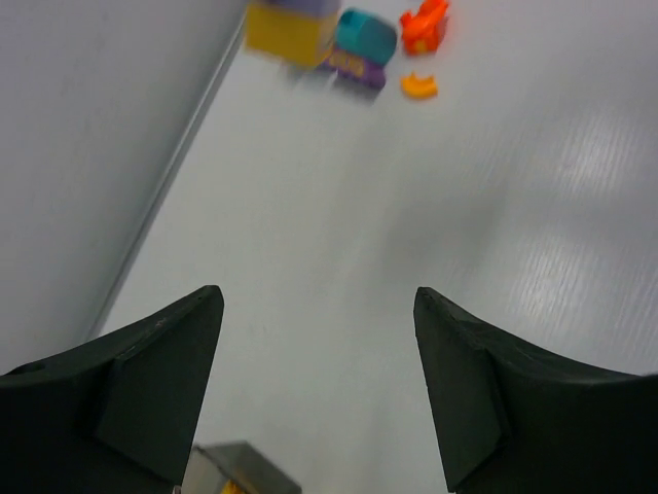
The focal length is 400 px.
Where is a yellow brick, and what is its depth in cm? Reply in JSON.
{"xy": [284, 33], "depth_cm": 16.6}
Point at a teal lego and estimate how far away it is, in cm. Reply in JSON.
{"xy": [364, 35], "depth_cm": 37.9}
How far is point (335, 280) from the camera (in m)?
0.374
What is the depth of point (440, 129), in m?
0.371
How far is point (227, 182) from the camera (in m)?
0.478
